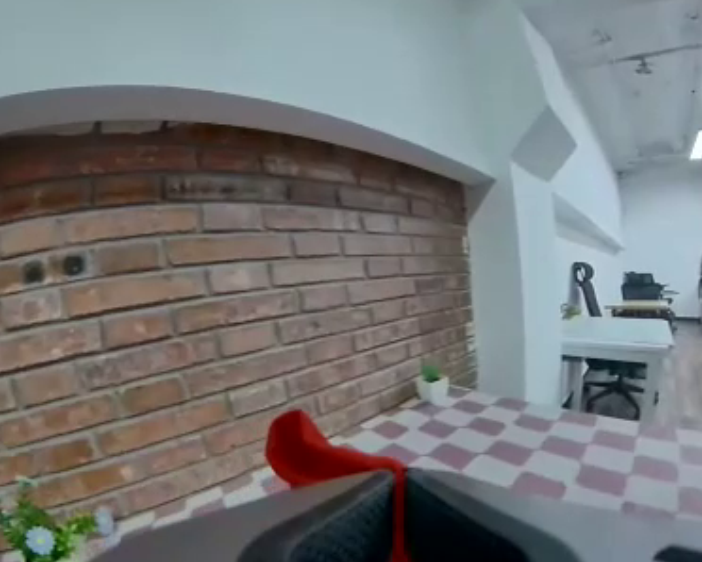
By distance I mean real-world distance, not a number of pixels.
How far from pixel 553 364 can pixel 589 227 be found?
5.980 ft

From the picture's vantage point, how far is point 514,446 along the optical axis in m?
0.439

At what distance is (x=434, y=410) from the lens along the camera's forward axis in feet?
2.186

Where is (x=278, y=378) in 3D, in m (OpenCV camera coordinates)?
(-0.152, 0.194, 0.561)

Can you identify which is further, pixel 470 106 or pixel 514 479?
pixel 470 106

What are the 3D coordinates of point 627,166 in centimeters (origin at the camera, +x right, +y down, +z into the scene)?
(512.1, -248.9, 395.9)

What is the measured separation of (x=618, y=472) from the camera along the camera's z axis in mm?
276

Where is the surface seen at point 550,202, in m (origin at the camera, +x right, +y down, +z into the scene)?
(0.825, -0.366, 1.048)

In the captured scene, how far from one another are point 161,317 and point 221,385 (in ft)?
0.531

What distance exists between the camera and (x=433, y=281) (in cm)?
86.4

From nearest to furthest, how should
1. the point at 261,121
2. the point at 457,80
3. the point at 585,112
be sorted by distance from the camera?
the point at 261,121
the point at 457,80
the point at 585,112

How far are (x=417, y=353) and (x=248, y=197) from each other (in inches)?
23.45

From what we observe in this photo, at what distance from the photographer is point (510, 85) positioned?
0.801 metres

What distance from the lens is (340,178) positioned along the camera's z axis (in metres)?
0.697

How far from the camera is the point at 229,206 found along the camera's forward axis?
54.4cm

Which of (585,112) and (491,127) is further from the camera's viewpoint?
(585,112)

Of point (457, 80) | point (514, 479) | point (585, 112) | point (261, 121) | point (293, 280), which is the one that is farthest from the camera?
point (585, 112)

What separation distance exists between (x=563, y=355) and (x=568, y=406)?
963mm

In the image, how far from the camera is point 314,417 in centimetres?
59.1

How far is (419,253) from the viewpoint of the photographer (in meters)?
0.838

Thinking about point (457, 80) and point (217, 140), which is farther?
point (457, 80)

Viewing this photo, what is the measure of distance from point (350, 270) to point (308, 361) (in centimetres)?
23.3

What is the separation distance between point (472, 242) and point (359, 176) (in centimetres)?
49.8
